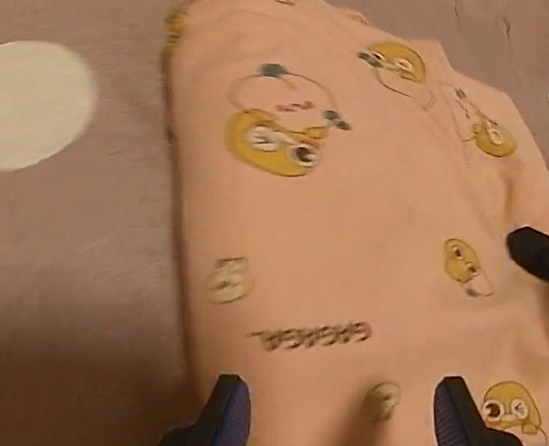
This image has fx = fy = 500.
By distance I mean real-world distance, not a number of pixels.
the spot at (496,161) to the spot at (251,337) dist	6.6 inches.
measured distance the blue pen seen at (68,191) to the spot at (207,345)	Not found.
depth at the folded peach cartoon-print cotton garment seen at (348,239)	6.5 inches.
